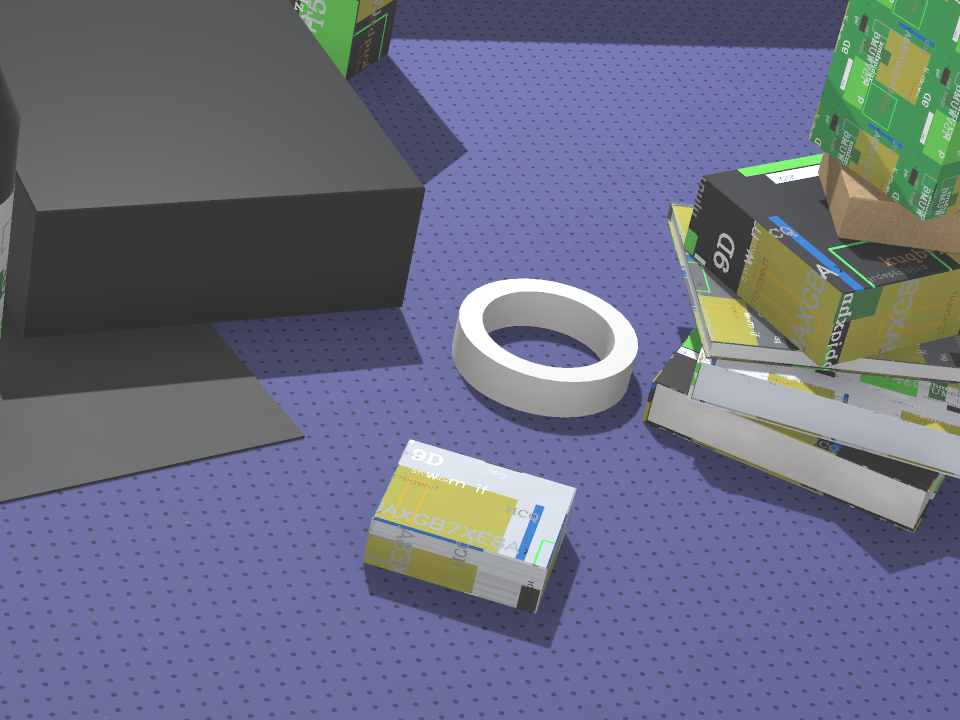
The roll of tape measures 0.3 feet across.
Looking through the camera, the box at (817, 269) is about 4.4 feet away.
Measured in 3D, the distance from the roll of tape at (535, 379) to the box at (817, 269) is 0.5 feet.
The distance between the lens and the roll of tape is 4.5 feet.
